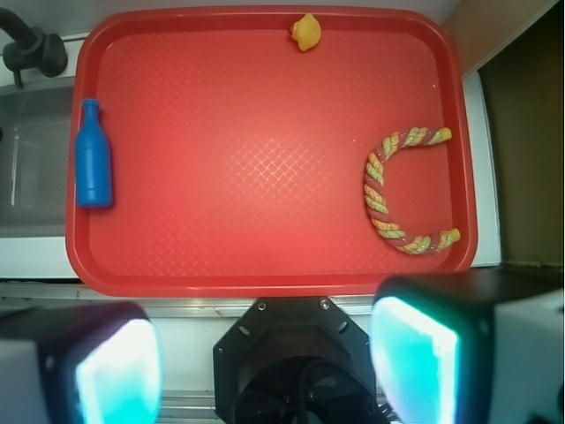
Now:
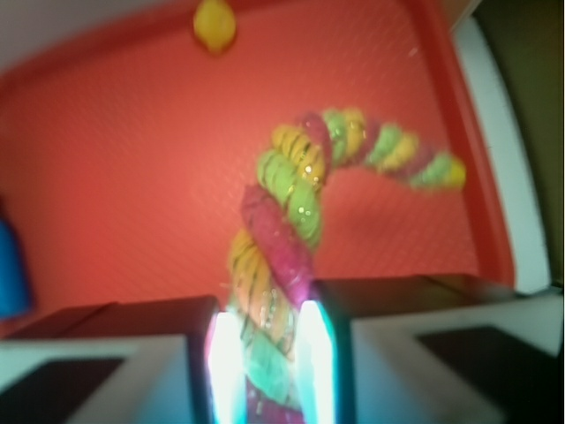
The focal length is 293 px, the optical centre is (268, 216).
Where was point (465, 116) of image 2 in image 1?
[460, 134]
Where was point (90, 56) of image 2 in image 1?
[203, 25]
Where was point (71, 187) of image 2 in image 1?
[169, 119]
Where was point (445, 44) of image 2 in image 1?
[456, 85]
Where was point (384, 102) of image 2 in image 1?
[409, 113]
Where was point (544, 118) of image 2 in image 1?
[511, 148]
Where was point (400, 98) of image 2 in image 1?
[420, 114]
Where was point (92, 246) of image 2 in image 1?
[178, 167]
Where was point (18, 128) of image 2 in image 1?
[127, 62]
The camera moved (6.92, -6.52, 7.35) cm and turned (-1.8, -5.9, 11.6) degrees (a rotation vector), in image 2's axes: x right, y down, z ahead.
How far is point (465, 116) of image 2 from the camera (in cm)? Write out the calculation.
In image 1: (460, 134)
Lens distortion: too large to triangulate
Depth ≈ 19.1 cm
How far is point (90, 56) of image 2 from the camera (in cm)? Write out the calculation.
In image 1: (203, 25)
Lens distortion: too large to triangulate
Depth ≈ 23.0 cm
